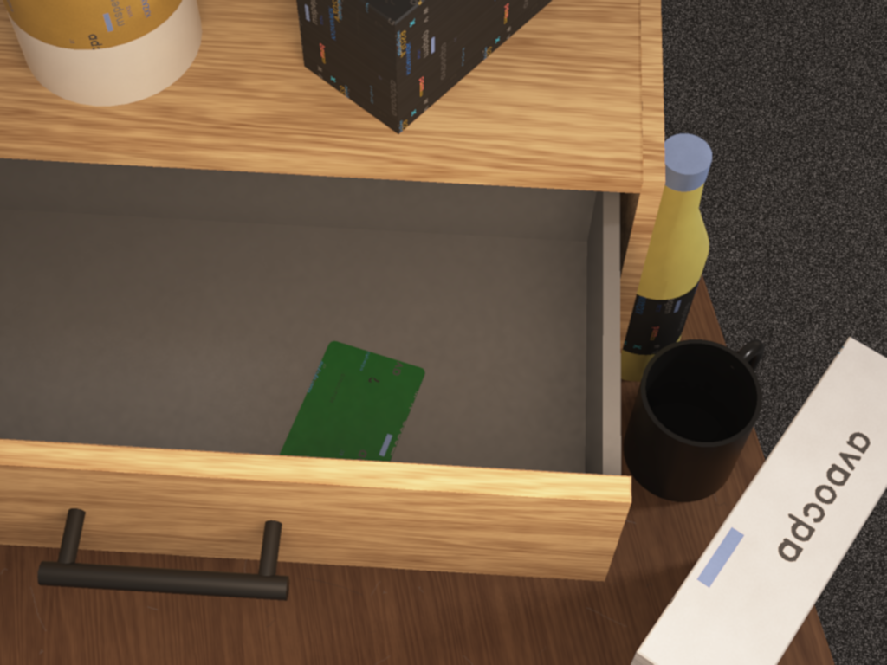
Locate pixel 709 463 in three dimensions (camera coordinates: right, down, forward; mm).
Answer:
(173, 85, 876)

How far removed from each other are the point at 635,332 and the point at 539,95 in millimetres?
297

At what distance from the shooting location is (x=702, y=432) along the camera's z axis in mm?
953

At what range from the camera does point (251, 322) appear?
720 mm

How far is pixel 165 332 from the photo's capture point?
717 millimetres

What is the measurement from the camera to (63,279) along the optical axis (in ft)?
2.403

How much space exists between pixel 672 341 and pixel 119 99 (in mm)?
445

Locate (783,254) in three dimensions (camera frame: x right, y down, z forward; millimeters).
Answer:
(460, -106, 1822)

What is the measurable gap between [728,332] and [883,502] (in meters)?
0.291

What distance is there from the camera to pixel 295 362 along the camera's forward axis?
708 mm

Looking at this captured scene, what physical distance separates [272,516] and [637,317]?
374 millimetres

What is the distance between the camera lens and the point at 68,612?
888 mm

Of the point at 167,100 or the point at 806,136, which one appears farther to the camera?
the point at 806,136

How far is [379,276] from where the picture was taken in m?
0.735

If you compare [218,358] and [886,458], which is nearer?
[886,458]

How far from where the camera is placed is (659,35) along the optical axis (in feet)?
2.219

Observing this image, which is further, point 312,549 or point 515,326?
point 515,326
